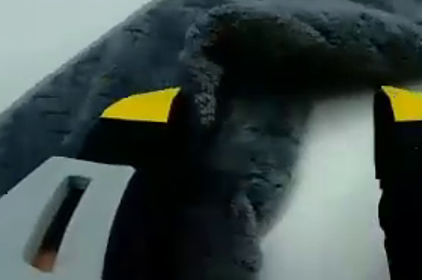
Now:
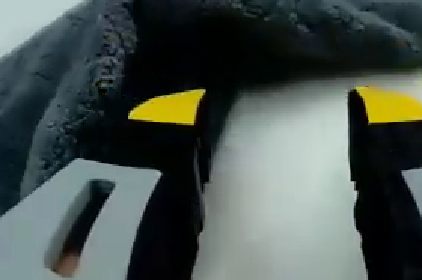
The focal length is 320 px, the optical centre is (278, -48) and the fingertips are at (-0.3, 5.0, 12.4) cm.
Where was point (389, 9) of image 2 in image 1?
out of view
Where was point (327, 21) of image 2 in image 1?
[393, 42]
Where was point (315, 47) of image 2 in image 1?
[381, 65]
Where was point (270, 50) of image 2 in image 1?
[337, 69]
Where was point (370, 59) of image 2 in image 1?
out of view
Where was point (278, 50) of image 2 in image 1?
[344, 69]
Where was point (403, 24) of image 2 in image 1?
out of view
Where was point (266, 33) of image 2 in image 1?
[340, 57]
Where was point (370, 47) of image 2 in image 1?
out of view
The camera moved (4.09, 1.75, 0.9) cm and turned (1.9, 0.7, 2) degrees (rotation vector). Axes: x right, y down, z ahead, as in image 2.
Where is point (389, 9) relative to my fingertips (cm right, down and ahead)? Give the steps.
Match in image 1: out of view, so can't triangulate
Depth: about 18.2 cm
Right of the camera: about 6.7 cm
Down from the camera: about 3.4 cm
Offset = (right, down, depth) - fingertips = (6.7, 3.4, 18.2) - (-0.3, 5.0, 12.4) = (7.0, -1.6, 5.8) cm
Between the fingers? no
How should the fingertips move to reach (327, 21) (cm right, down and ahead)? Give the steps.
Match in image 1: (393, 42)
Lens distortion: too large to triangulate
Depth: about 16.0 cm
Right of the camera = (x - centre x) * depth / focal length = (327 - 278) * 16.0 / 320 = 2.5 cm
Down from the camera = (y - centre y) * depth / focal length = (21 - (-48)) * 16.0 / 320 = 3.5 cm
Offset = (right, down, depth) - fingertips = (2.5, 3.5, 16.0) - (-0.3, 5.0, 12.4) = (2.8, -1.5, 3.6) cm
Between the fingers? no
